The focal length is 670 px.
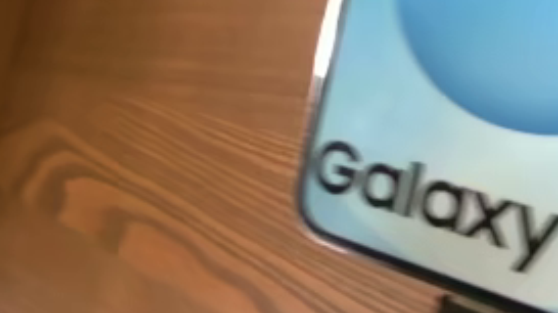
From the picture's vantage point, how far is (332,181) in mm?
110

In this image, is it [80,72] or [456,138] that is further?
[80,72]

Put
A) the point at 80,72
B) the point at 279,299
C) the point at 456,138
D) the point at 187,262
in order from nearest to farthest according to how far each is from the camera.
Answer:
the point at 456,138 → the point at 279,299 → the point at 187,262 → the point at 80,72

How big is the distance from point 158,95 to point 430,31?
0.566m

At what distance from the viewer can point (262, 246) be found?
52.1 centimetres

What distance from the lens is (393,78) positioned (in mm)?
104

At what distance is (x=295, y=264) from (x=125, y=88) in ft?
0.971

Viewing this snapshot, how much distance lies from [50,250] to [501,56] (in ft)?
2.373

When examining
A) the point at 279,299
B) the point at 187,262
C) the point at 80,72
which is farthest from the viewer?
the point at 80,72

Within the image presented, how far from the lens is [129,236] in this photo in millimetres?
650

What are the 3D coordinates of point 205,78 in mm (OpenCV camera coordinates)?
(-62, -69, 600)

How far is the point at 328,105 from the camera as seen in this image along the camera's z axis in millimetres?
111

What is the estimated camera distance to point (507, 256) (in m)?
0.092

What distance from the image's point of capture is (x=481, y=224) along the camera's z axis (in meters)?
0.094

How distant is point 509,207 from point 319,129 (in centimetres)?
3.5

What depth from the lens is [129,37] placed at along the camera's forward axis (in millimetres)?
699

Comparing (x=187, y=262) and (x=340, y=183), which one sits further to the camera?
(x=187, y=262)

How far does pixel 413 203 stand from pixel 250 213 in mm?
438

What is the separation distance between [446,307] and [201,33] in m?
0.537

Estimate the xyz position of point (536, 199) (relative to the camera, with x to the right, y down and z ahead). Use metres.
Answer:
(0.036, 0.006, 0.090)

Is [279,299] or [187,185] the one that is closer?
[279,299]

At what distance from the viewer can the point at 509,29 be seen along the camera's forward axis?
93 mm

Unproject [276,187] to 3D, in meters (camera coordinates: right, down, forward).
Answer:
(0.001, 0.023, 0.518)
